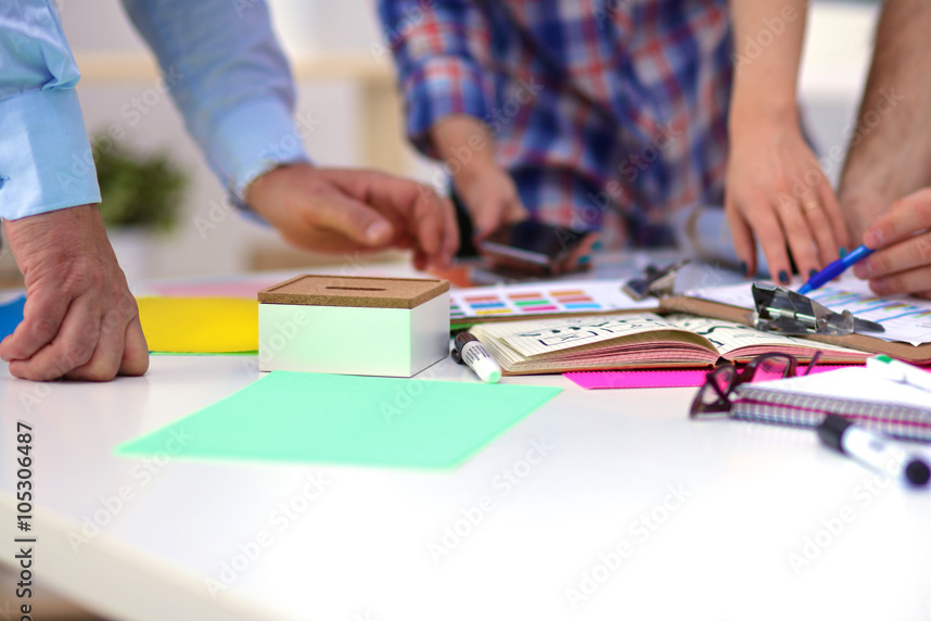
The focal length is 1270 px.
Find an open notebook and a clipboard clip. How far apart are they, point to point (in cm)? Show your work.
Open notebook: at (637, 343), depth ≈ 87.2 cm
Clipboard clip: at (802, 315), depth ≈ 89.7 cm
Difference in the image plane ≈ 12.0 cm
Depth difference = 89.7 - 87.2 = 2.5 cm
Straight-line distance = √(difference in the image plane² + depth difference²) = √(12.0² + 2.5²) = 12.3 cm
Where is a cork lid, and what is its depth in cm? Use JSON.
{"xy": [354, 291], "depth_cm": 87.7}
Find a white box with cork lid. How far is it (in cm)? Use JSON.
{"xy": [353, 324], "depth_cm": 85.7}
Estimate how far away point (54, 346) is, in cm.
82.7
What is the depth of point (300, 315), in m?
0.866
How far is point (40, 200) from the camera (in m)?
0.822
